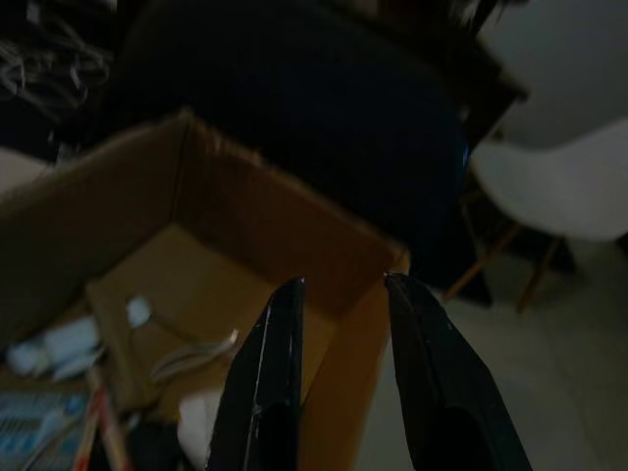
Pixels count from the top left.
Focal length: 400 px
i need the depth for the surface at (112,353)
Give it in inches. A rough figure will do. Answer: Close to 15in.
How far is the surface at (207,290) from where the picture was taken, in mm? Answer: About 479mm.
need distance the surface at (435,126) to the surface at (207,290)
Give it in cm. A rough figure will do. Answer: Roughly 32cm in a straight line.
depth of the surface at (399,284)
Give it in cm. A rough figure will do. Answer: Looks like 10cm.
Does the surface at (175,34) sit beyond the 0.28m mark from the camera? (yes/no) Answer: yes
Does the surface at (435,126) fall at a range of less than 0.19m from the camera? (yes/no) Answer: no
